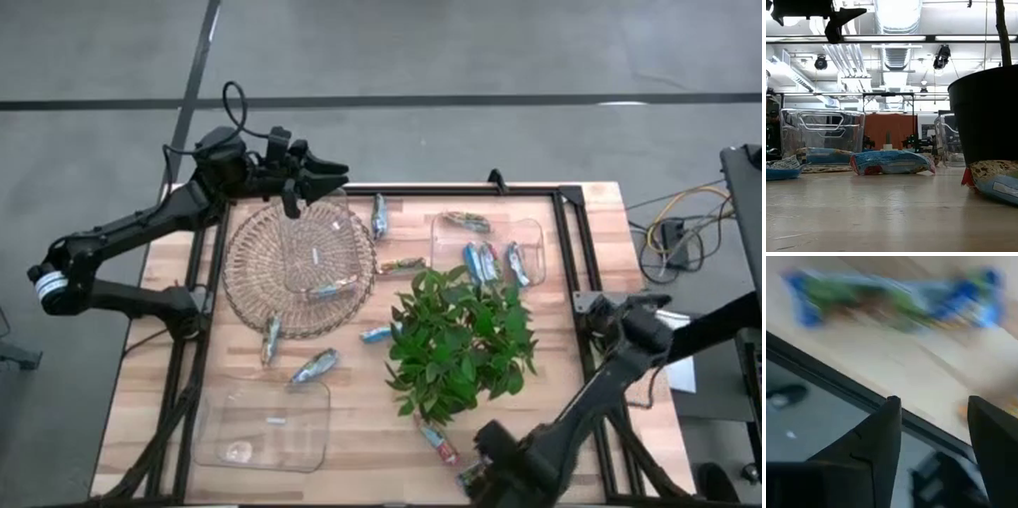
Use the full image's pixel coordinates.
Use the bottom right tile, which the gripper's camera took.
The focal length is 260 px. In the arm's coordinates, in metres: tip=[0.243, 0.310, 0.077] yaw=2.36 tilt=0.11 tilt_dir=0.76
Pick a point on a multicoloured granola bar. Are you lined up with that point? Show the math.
Multicoloured granola bar: at (894, 298)
Where the gripper would land: (931, 339)
Error right in the picture ≈ -0.022 m
Error up in the picture ≈ 0.034 m
Picture right, in the arm's axes = (cos(yaw), sin(yaw)) = (cos(2.36), sin(2.36)) = (-0.710, 0.704)
Picture up, in the arm's axes = (-sin(yaw), cos(yaw)) = (-0.704, -0.710)
Move = error right × picture right + error up × picture up = -0.022 × (-0.710, 0.704) + 0.034 × (-0.704, -0.710) = (-0.008, -0.040) m
Target = tip + move = (0.243, 0.310) + (-0.008, -0.040) = (0.235, 0.270) m
Length of the move = √((-0.008)² + (-0.040)²) = 0.041 m
Lined up (within 0.02 m)? 0.041 ≥ 0.02, so no
